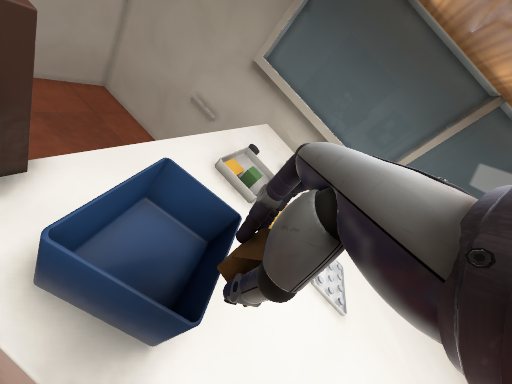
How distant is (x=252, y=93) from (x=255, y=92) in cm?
2.3

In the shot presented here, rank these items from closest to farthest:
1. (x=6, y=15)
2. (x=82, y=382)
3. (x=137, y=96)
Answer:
1. (x=6, y=15)
2. (x=82, y=382)
3. (x=137, y=96)

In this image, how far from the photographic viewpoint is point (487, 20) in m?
0.687

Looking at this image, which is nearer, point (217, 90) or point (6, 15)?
point (6, 15)

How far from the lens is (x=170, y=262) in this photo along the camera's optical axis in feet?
1.017

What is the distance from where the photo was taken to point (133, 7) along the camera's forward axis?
140.6 cm

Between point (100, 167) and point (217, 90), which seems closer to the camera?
point (100, 167)

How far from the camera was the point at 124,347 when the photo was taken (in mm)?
221

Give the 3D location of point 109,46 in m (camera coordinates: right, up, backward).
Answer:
(-1.202, 1.194, -1.547)

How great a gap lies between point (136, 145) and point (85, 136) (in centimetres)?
135.9

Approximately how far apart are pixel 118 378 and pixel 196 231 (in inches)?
8.28

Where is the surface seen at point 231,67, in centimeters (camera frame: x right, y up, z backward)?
(-17.1, 87.1, -131.9)

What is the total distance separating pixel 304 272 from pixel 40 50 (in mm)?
2130

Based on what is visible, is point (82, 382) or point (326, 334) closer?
point (82, 382)

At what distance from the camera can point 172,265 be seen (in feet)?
1.015

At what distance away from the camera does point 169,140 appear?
498 millimetres

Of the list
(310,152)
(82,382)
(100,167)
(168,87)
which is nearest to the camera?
(310,152)

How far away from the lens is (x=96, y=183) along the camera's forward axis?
0.311 meters

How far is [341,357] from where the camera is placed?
439mm

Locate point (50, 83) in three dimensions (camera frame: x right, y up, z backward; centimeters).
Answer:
(-153.8, 81.2, -141.1)

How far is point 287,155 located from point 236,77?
70.0cm

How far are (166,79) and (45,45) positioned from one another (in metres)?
0.741

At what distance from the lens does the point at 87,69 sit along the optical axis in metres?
1.561
